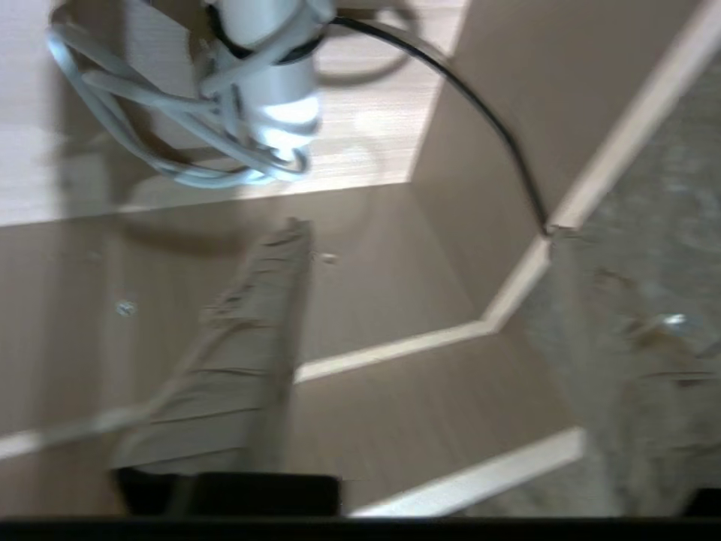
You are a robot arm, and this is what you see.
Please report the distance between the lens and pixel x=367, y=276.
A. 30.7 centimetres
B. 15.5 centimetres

A

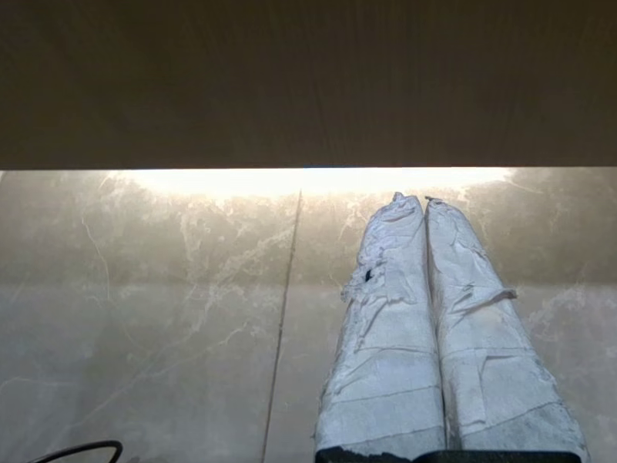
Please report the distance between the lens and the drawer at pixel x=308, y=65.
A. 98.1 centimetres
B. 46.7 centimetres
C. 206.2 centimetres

B

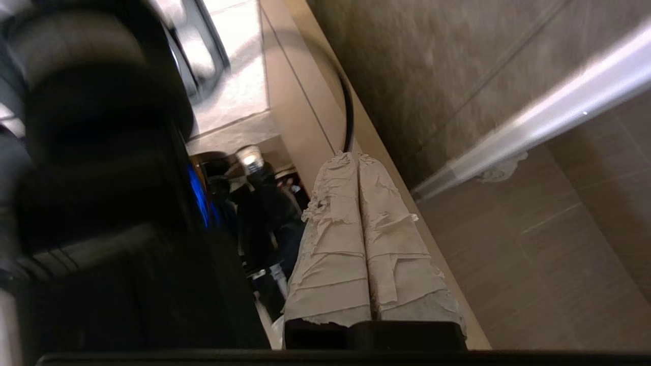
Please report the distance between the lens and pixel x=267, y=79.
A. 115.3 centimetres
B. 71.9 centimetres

A

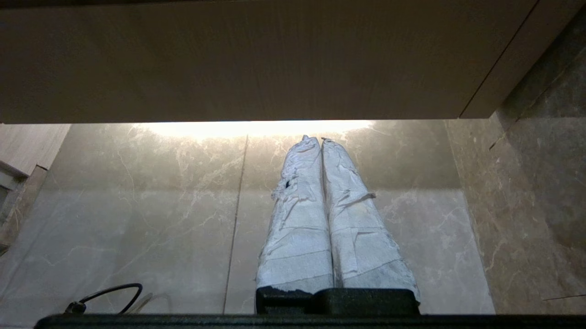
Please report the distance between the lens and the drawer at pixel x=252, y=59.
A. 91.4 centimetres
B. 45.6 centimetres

B

